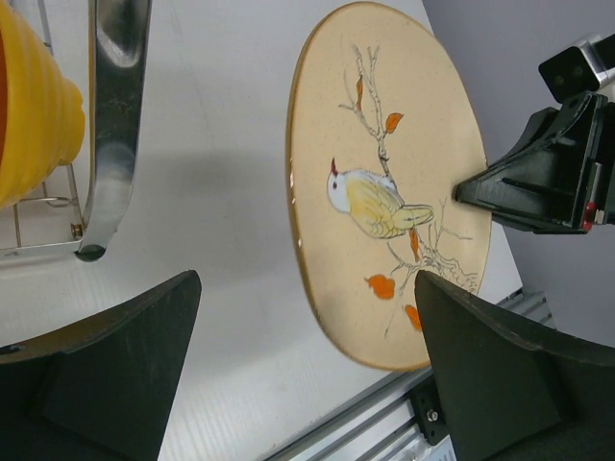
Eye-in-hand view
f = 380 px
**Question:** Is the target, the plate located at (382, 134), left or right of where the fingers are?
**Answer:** Right

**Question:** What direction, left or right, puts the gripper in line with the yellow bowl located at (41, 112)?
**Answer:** Left

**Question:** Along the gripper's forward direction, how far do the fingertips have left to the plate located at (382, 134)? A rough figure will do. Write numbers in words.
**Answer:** Ten centimetres

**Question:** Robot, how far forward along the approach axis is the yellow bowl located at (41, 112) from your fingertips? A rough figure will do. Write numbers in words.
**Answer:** Nine centimetres

